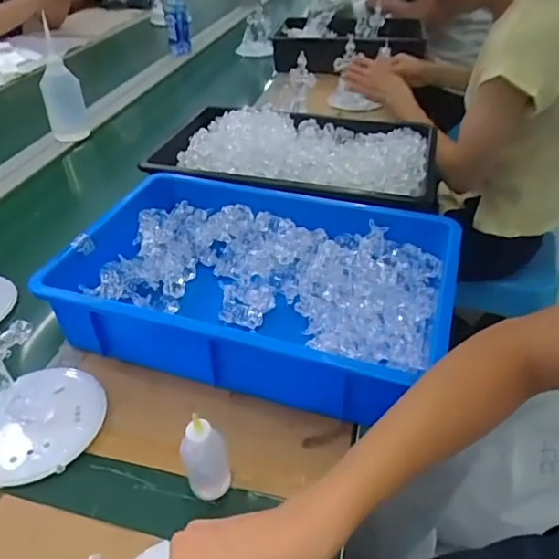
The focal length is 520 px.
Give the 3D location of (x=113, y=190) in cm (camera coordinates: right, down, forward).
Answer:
(-40.1, -21.5, 125.5)

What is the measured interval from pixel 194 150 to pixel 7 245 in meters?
0.583

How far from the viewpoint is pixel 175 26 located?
1.689 meters

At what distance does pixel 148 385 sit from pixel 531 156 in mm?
764

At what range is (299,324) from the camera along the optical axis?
59.6 cm

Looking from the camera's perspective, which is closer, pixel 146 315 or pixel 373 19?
pixel 146 315

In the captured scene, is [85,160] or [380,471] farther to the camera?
[85,160]

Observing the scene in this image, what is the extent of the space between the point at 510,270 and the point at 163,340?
96.6 centimetres

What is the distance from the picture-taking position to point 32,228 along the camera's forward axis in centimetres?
116.5

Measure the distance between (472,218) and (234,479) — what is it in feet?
2.674

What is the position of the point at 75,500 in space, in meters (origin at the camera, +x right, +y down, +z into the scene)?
(-0.171, 0.185, 0.435)

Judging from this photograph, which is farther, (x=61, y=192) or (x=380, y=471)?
(x=61, y=192)

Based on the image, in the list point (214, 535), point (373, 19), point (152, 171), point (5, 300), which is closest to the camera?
point (214, 535)

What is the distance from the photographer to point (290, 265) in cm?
62.7

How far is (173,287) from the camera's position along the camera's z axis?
630 millimetres

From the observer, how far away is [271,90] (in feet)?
4.519

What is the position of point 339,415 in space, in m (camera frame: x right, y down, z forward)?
(0.056, 0.127, 0.484)

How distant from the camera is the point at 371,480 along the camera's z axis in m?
0.335

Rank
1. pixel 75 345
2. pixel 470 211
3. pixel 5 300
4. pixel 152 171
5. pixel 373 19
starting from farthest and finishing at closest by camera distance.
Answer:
pixel 373 19, pixel 470 211, pixel 152 171, pixel 5 300, pixel 75 345

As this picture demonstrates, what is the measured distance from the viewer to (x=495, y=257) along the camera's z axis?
1178 mm

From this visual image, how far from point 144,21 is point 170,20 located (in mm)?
556

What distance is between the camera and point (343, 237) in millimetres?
649

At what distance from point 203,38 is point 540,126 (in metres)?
1.195
